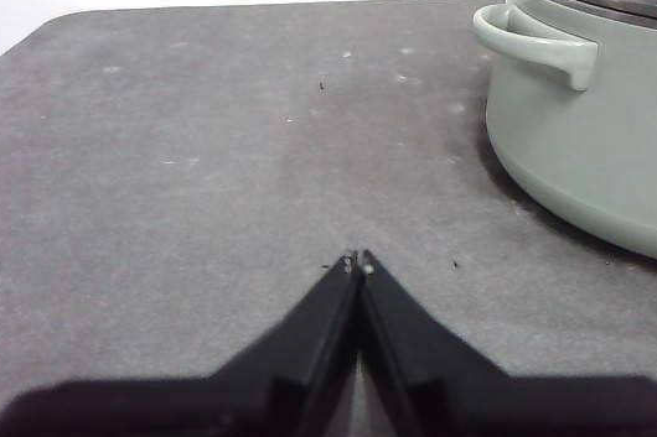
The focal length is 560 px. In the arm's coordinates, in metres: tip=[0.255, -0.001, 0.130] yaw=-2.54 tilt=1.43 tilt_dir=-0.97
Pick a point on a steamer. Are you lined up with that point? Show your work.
Steamer: pixel (627, 136)
Where the gripper would land if lowered vertically: below the image
Offset right in the image ≈ 0.127 m
Offset up in the image ≈ 0.134 m
Image right, in the arm's axes = (cos(yaw), sin(yaw)) = (cos(-2.54), sin(-2.54)) = (-0.824, -0.566)
Image up, in the arm's axes = (-sin(yaw), cos(yaw)) = (0.566, -0.824)
Move = offset right * image right + offset up * image up = 0.127 * (-0.824, -0.566) + 0.134 * (0.566, -0.824) = (-0.029, -0.182) m
Target = tip + move = (0.255, -0.001) + (-0.029, -0.182) = (0.226, -0.183) m
Distance to move = sqrt((-0.029)^2 + (-0.182)^2) = 0.184 m
Lined up (within 0.02 m)? 0.184 >= 0.02, so no
